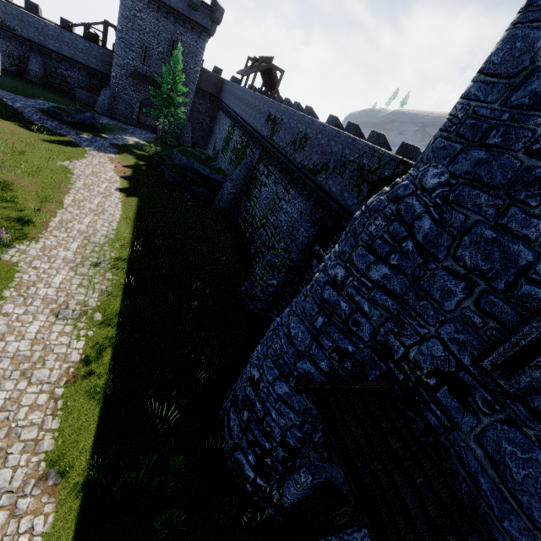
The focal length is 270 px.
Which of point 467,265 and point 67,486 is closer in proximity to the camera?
point 467,265

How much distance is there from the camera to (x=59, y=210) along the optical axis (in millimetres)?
15477

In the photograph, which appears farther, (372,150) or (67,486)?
(372,150)

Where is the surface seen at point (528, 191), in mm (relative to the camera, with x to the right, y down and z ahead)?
(3994, -1222, 4184)

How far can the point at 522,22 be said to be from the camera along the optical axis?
4.66m

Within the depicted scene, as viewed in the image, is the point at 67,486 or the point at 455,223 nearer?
the point at 455,223

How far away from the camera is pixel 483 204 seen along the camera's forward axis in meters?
4.71

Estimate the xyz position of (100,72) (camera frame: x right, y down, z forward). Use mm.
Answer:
(-22806, -26542, 36219)

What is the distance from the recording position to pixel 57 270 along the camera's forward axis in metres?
12.0

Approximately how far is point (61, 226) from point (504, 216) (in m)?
17.0

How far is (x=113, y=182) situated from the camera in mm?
21156

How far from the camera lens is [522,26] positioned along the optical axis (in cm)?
465

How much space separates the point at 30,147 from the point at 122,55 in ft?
75.3

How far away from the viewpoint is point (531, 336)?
3.79 metres

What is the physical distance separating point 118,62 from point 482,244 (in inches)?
1769

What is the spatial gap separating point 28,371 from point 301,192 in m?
14.2

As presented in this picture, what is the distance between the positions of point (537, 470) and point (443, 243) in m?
3.55

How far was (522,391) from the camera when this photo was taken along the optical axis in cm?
380

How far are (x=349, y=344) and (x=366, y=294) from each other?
125 centimetres

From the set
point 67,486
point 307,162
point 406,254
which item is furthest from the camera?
point 307,162

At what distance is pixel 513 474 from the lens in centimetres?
378

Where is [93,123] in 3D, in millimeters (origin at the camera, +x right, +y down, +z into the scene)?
(-18362, -15207, 28047)

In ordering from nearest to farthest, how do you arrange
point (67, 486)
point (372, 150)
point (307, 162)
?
point (67, 486)
point (372, 150)
point (307, 162)
